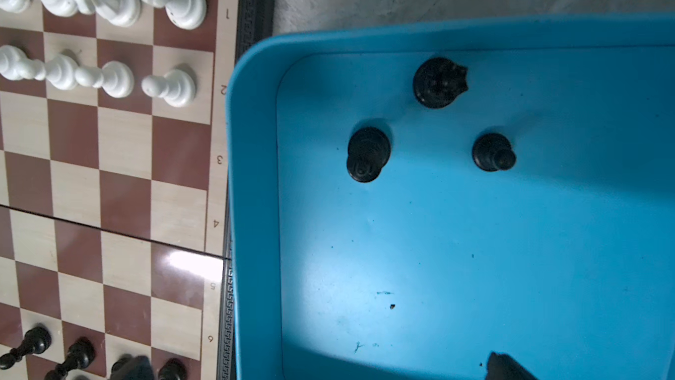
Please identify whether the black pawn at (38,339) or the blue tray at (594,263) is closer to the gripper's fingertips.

the blue tray

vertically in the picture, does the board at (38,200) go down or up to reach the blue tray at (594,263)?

down

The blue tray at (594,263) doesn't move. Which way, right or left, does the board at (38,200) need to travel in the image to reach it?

right

